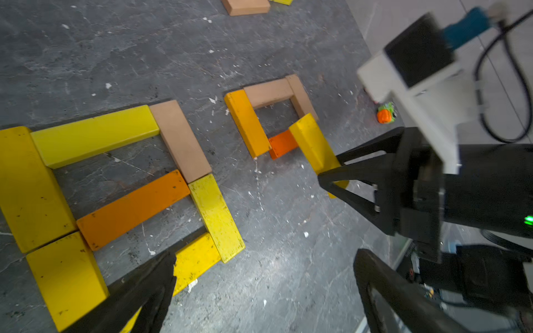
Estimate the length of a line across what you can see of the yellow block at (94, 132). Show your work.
Physical span ~ 3.2 cm
Edges: (91, 118), (100, 153)
Span in the image = sqrt((100 - 91)**2 + (153 - 118)**2) = 36 px
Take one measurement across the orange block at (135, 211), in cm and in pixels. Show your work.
Physical span ~ 2.8 cm
Edges: (127, 195), (141, 223)
Span in the image = sqrt((141 - 127)**2 + (223 - 195)**2) = 31 px
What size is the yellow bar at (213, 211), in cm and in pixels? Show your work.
Physical span ~ 8.8 cm
Edges: (199, 179), (234, 255)
Span in the image = sqrt((234 - 199)**2 + (255 - 179)**2) = 84 px
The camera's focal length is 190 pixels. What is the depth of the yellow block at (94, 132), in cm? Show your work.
Depth = focal length * physical span / span in the image = 190 * 3.2 / 36 = 16.9 cm
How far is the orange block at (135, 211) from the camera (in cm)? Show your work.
Depth = focal length * physical span / span in the image = 190 * 2.8 / 31 = 17.2 cm
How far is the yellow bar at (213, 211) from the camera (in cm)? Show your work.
Depth = focal length * physical span / span in the image = 190 * 8.8 / 84 = 19.9 cm
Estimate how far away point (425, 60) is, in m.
0.11
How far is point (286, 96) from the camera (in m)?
0.31
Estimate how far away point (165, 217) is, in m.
0.20
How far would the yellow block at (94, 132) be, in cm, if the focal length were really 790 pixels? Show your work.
Depth = focal length * physical span / span in the image = 790 * 3.2 / 36 = 70.2 cm
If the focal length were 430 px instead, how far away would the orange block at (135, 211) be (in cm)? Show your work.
Depth = focal length * physical span / span in the image = 430 * 2.8 / 31 = 38.8 cm
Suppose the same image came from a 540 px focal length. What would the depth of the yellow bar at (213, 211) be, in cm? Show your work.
Depth = focal length * physical span / span in the image = 540 * 8.8 / 84 = 56.6 cm
